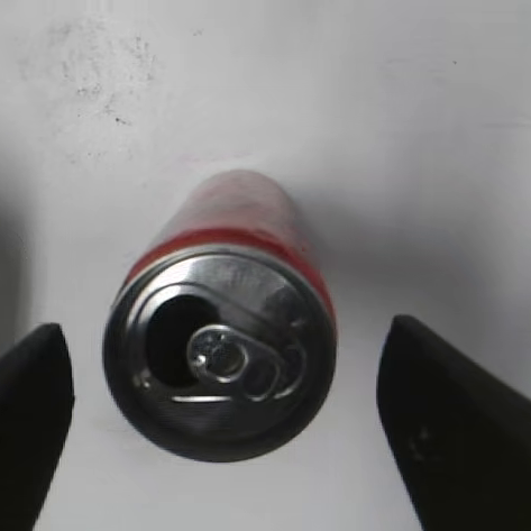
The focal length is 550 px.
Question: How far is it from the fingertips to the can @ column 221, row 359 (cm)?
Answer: 0.6

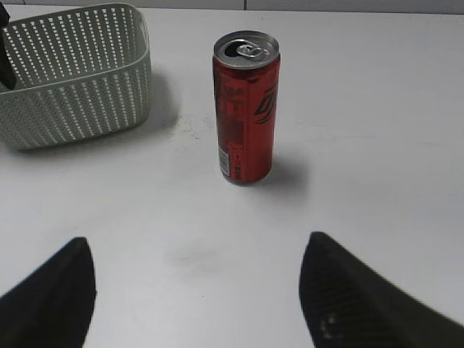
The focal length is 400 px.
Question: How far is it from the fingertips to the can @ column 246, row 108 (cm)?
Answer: 22.2

